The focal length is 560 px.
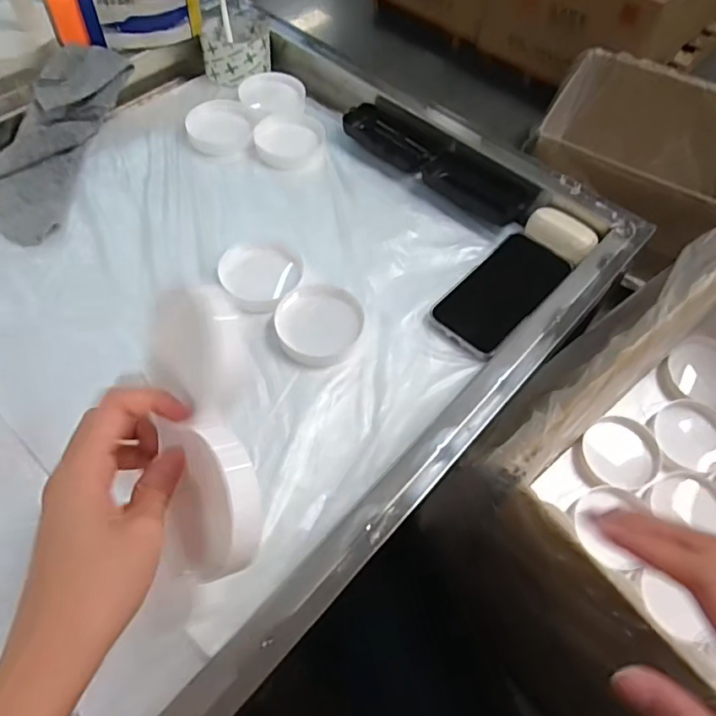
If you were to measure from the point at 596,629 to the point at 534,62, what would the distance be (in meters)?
1.966

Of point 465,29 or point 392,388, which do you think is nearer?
point 392,388

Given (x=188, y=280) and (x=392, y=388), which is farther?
(x=188, y=280)

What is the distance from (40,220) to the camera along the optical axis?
0.549m

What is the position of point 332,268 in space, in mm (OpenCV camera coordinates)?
(-25, -87, 537)

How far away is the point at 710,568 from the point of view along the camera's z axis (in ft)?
0.767

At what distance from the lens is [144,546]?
0.260 metres

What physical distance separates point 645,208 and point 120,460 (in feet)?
4.186

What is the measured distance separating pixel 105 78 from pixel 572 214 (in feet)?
1.722

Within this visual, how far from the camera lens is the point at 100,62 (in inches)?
24.00

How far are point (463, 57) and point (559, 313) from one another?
6.480 feet

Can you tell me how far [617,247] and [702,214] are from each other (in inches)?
32.10

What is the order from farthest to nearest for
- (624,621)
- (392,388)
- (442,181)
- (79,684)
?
(442,181), (392,388), (624,621), (79,684)

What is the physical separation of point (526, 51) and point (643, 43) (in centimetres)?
39.7

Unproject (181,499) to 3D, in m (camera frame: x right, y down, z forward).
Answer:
(-0.099, 0.079, 0.312)

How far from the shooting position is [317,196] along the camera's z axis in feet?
1.931

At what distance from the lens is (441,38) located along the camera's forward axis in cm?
212.1

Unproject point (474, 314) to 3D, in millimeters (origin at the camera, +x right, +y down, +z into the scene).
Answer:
(105, -39, 500)

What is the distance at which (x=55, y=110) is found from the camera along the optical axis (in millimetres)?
603

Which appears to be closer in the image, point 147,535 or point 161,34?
point 147,535

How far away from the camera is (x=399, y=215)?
0.575m

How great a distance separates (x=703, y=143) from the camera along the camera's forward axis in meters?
1.602

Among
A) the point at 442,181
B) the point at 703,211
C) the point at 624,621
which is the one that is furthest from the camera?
the point at 703,211
